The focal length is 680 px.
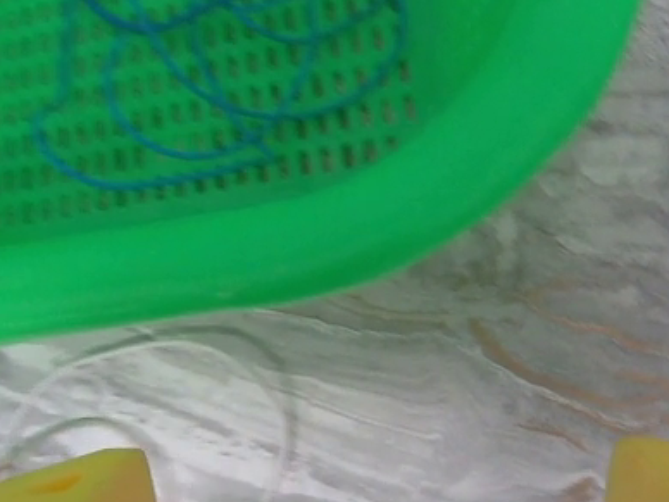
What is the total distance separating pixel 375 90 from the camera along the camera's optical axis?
19.7 centimetres

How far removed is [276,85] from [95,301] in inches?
4.68

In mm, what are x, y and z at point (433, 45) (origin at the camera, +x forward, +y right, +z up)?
(192, 29, 60)

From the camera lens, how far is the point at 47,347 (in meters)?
0.213

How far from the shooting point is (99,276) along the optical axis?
0.339ft

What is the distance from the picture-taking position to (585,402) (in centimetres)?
17.1

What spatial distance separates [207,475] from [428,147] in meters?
0.134

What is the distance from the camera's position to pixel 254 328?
0.649ft

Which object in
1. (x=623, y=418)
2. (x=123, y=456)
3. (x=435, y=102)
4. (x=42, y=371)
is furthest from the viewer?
(x=42, y=371)

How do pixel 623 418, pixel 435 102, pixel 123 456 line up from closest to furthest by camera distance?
pixel 123 456 < pixel 623 418 < pixel 435 102

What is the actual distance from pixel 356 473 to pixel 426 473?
0.063 ft

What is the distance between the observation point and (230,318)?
200 mm

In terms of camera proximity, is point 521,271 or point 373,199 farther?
point 521,271

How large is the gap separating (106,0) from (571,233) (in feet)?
0.552

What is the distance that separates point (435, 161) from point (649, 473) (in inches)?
1.90

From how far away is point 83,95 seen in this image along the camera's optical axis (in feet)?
0.734

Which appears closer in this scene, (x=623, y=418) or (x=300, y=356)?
(x=623, y=418)

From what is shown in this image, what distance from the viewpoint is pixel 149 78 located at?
217 mm

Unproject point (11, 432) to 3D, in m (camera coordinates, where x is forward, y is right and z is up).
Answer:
(0.211, -0.098, -0.055)

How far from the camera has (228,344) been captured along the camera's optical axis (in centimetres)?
19.9

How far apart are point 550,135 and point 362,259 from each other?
31 millimetres

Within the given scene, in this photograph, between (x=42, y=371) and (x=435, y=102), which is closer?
(x=435, y=102)

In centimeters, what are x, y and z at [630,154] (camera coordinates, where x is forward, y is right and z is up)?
(17.9, 8.1, 2.6)
